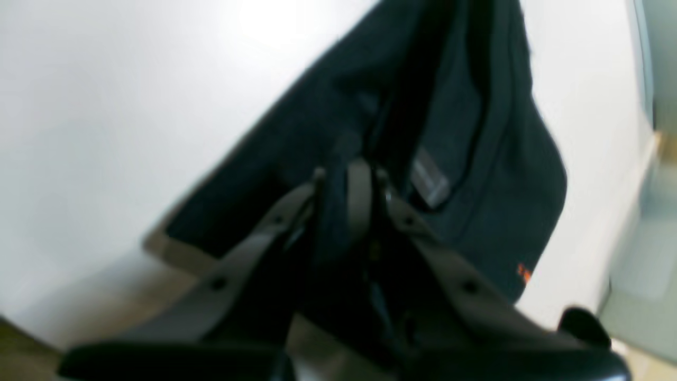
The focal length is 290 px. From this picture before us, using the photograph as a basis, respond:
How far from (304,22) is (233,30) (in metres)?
0.035

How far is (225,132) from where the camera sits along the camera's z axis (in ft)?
0.426

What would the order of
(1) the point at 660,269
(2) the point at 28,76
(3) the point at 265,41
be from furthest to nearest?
1. (1) the point at 660,269
2. (3) the point at 265,41
3. (2) the point at 28,76

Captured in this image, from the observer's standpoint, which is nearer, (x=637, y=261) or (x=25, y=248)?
(x=25, y=248)

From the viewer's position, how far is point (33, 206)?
101mm

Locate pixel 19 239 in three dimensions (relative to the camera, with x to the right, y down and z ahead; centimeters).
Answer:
(-11.6, 1.6, 10.0)

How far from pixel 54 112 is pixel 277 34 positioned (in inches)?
3.61

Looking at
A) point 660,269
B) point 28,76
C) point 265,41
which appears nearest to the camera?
point 28,76

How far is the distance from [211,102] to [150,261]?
0.240ft

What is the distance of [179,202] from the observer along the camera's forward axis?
12.5 cm

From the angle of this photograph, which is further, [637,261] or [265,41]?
[637,261]

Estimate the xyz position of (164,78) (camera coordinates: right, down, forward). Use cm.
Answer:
(-7.3, -4.7, 11.6)

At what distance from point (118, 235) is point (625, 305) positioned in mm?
803

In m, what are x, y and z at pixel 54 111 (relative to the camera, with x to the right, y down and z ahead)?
(-0.103, -0.029, 0.100)

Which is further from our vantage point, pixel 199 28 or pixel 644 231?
pixel 644 231

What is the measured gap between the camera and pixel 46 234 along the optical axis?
0.342 feet

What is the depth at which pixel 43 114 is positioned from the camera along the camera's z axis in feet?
0.323

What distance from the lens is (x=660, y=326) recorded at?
509mm

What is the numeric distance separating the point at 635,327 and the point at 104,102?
0.817 metres

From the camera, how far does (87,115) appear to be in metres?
0.105

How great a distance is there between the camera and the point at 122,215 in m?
0.115

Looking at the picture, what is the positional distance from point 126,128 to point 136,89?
0.016 m

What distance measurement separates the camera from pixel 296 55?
14.1 centimetres
